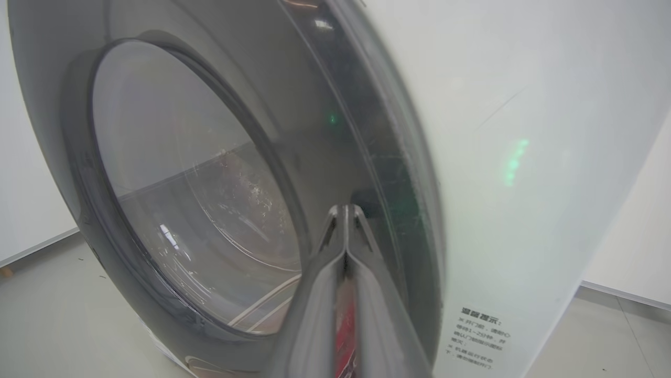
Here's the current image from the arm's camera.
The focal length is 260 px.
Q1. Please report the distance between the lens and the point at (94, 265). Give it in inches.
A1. Around 30.5in.

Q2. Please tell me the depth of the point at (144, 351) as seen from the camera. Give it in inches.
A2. Around 21.5in.

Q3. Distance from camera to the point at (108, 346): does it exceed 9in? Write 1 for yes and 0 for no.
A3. 1

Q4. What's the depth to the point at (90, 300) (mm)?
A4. Around 662mm.

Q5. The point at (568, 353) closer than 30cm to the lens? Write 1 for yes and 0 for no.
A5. 0

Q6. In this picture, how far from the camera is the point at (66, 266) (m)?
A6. Around 0.763m.

